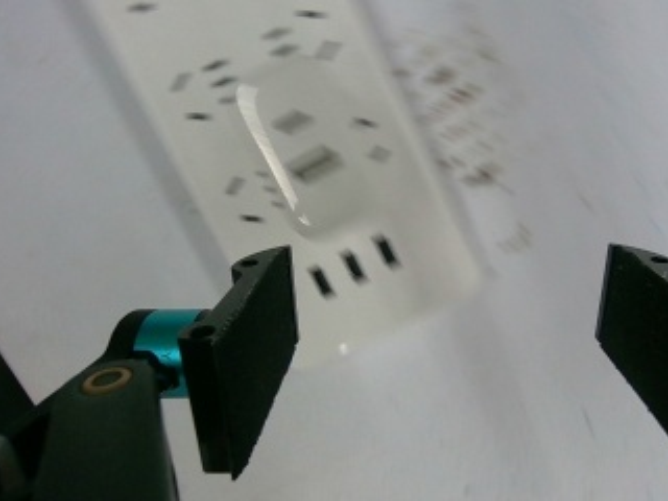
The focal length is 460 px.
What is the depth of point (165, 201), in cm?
20.0
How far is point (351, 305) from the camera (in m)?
0.18
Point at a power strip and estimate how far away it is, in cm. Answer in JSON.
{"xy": [343, 199], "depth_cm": 17.1}
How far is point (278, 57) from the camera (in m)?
0.16
